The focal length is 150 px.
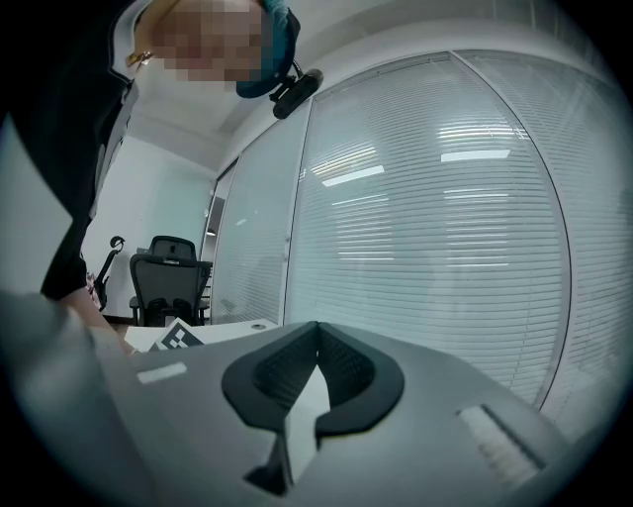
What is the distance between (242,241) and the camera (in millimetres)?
1035

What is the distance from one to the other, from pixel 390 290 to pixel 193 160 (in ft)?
9.962

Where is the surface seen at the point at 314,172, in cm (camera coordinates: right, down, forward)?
(-2.3, -40.6, 73.7)

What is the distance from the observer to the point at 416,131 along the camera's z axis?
45.4 centimetres

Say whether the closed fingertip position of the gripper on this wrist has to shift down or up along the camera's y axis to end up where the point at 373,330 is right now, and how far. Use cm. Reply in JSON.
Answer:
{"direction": "down", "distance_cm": 21.8}

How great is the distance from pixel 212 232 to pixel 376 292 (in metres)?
2.458

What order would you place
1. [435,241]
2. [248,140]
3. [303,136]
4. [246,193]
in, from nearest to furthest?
[435,241], [303,136], [246,193], [248,140]

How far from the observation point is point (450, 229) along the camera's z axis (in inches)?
14.52

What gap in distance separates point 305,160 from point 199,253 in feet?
7.039

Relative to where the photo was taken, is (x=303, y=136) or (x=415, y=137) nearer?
(x=415, y=137)

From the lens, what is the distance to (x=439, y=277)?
37.0 cm

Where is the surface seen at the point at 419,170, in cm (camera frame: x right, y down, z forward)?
(36.5, -28.5, 44.2)

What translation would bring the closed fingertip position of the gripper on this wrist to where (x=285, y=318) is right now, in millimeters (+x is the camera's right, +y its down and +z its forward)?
(-148, 268, 552)

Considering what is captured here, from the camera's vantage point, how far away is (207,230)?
6.497 ft

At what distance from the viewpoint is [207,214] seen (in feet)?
6.594

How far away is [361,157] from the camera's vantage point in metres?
0.591

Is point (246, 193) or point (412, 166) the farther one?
point (246, 193)

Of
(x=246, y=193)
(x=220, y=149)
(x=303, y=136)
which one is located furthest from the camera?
(x=220, y=149)

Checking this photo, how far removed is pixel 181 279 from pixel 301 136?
3.994 feet

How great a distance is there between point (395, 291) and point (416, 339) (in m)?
0.166

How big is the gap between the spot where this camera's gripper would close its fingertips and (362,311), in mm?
446

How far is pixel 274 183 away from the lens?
3.014 ft

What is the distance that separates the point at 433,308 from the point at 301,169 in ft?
2.880

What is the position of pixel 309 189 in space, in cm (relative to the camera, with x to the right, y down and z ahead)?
(-4.7, -30.8, 73.2)

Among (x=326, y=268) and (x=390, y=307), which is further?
(x=326, y=268)

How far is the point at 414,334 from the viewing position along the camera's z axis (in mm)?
378

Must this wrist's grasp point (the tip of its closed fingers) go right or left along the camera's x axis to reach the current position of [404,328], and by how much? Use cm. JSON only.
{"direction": "right", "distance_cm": 27.5}
